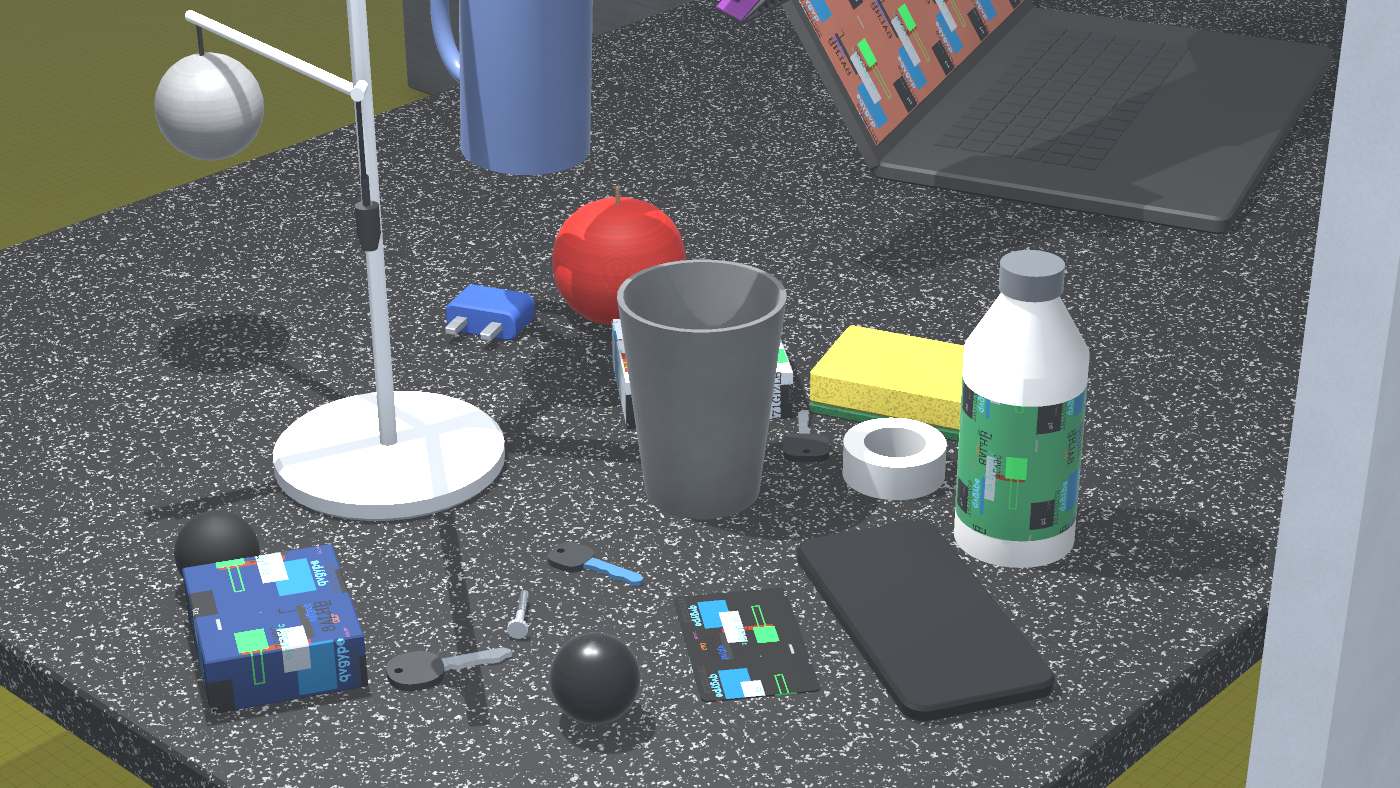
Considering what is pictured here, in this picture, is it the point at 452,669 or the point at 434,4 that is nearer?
the point at 452,669

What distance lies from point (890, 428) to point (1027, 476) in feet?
0.412

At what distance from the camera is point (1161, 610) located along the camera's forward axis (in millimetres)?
1110

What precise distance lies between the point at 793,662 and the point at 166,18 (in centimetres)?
302.5

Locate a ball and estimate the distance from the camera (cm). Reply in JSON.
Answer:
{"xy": [209, 106], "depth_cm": 122.3}

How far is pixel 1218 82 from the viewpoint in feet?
5.578

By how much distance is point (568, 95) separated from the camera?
3.916 ft

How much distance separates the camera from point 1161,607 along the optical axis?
1.112 meters

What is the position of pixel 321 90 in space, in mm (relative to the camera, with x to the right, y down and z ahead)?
(-570, -457, 3563)

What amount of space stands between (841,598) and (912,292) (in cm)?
35.6

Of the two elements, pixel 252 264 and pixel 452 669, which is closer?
pixel 452 669

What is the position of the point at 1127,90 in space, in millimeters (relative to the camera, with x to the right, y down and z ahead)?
(305, -216, 1686)

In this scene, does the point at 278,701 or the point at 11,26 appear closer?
the point at 278,701

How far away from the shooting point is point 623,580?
1.133m

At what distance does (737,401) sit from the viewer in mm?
1150

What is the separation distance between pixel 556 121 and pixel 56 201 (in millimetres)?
2152

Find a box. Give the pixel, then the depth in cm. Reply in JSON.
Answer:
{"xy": [274, 628], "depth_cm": 104.9}

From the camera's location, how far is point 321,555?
1103mm

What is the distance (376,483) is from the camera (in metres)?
1.190
